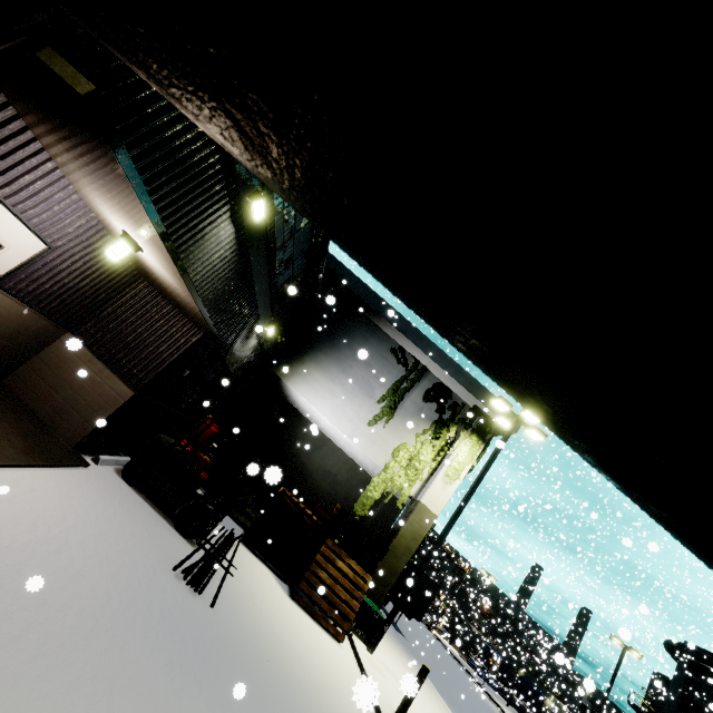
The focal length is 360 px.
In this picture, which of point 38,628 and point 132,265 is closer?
point 38,628

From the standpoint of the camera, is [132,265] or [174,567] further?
[132,265]

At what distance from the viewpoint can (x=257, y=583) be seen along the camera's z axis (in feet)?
30.0

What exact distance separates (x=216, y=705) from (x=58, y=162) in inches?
290

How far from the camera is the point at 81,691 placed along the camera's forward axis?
123 inches

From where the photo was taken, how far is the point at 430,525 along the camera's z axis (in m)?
14.5

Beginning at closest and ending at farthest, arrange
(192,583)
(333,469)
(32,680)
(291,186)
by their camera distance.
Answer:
1. (291,186)
2. (32,680)
3. (192,583)
4. (333,469)

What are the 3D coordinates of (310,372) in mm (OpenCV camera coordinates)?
(-2057, 719, 15859)

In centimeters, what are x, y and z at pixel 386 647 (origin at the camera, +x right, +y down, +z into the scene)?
(114, 1123, 1374)

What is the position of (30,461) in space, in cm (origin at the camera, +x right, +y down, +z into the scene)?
(-503, 163, 550)

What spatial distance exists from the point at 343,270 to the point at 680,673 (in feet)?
154

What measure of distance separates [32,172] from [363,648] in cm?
1396

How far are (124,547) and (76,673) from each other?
267 centimetres

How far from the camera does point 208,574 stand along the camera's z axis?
22.8 ft

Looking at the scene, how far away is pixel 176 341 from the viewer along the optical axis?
8.10 meters

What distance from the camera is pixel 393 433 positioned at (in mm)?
15789

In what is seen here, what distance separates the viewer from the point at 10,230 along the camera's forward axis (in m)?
5.38

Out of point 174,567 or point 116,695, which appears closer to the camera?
point 116,695

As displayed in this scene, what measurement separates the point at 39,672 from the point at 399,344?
49.9 ft

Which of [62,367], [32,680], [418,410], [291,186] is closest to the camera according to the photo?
[291,186]

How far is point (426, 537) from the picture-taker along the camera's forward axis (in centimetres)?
1431

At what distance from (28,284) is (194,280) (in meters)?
2.81

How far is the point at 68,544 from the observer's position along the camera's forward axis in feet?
15.3
